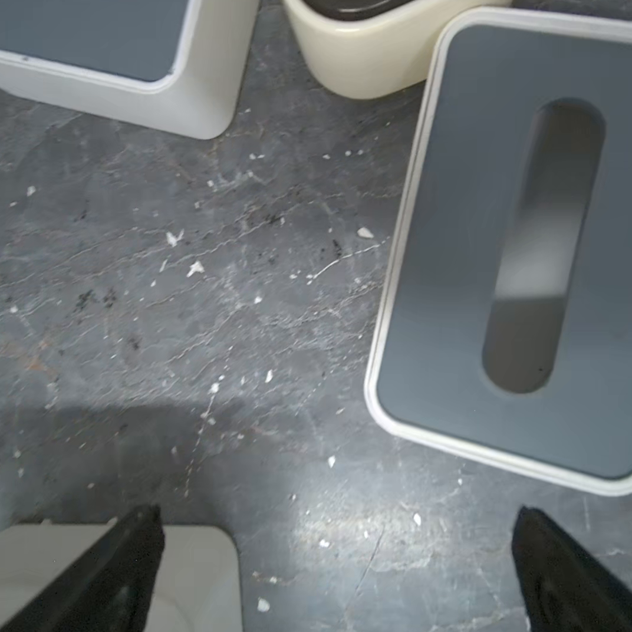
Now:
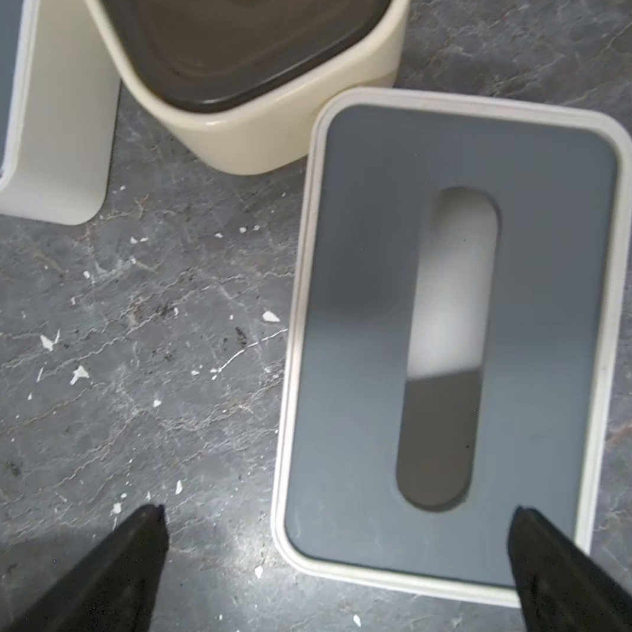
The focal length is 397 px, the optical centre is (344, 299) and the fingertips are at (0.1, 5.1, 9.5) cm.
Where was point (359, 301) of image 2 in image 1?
[462, 203]
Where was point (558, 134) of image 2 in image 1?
out of view
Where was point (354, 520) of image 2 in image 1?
[440, 394]
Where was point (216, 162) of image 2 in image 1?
[336, 82]
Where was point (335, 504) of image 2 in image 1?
[424, 379]
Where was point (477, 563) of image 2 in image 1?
[551, 446]
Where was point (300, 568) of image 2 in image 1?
[387, 430]
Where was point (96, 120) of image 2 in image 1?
[236, 47]
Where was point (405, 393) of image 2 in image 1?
[493, 304]
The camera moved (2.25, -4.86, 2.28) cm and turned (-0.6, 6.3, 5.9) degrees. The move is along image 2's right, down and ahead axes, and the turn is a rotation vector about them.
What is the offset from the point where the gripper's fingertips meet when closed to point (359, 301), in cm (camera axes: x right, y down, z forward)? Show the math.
In image 1: (462, 203)
Lens distortion: small
Corrected for the turn = (462, 203) rotated by (0.6, -6.3, -5.9) degrees = (406, 192)
Shift in y = 192 - 301 = -109 px
Pixels from centre = 192 - 299 = -107 px
Depth = (focal length * move down - pixels from centre * move ahead) / shift = (397 * (-4.86) - (-107) * 2.28) / (-109) = (-1929.42 - (-243.96)) / (-109) = -1685.46 / (-109) = 15.5 cm
Right of the camera = (x - centre x) * depth / focal length = (359 - 344) * 15.5 / 397 = 0.6 cm
Down from the camera = (y - centre y) * depth / focal length = (301 - 299) * 15.5 / 397 = 0.1 cm
Offset = (right, down, depth) - fingertips = (0.6, 0.1, 15.5) - (0.1, 5.1, 9.5) = (0.5, -5.0, 6.0) cm
Between the fingers? no
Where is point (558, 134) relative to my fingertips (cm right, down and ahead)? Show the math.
In image 1: out of view, so can't triangulate
Depth by eye: about 15.8 cm
Right of the camera: about 8.6 cm
Down from the camera: about -6.1 cm
Offset = (right, down, depth) - fingertips = (8.6, -6.1, 15.8) - (0.1, 5.1, 9.5) = (8.5, -11.2, 6.3) cm
Between the fingers? no
